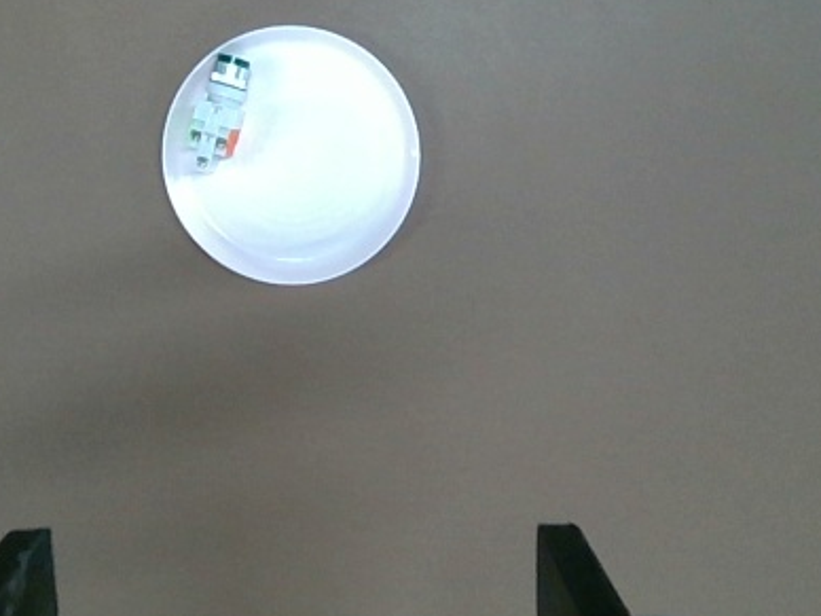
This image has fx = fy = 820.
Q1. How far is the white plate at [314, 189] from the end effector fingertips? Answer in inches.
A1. 18

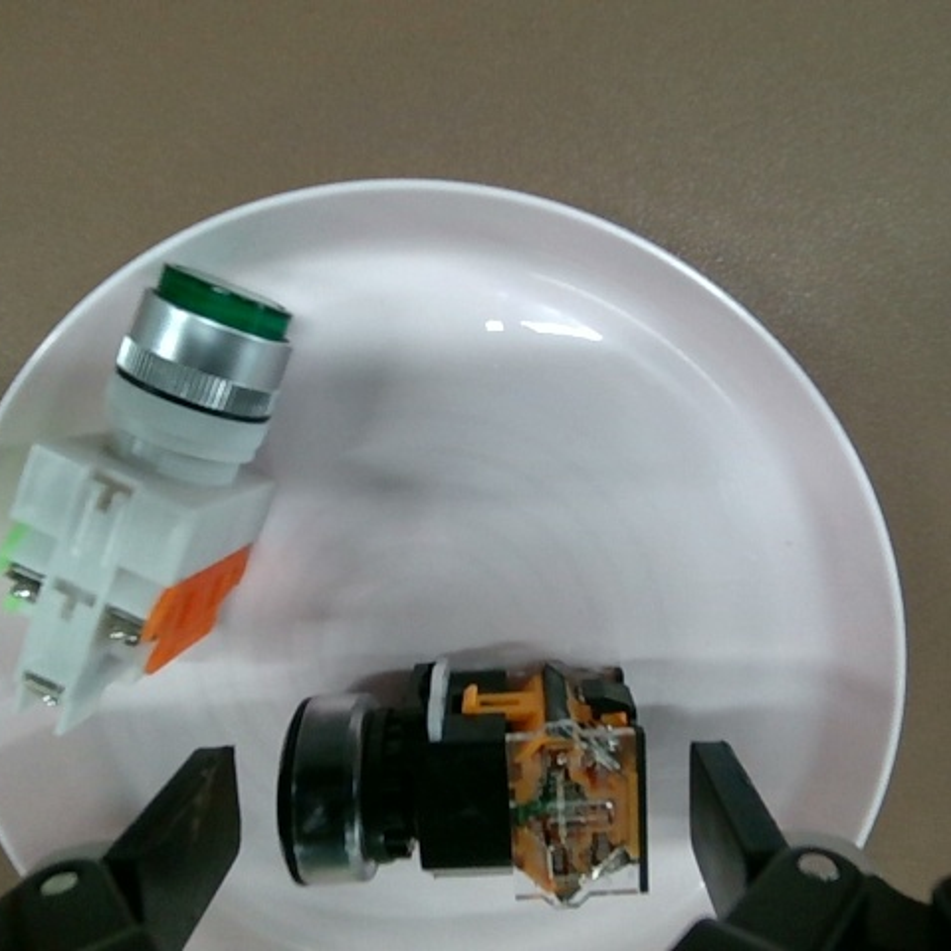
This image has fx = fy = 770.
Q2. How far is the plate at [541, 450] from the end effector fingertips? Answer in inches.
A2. 3

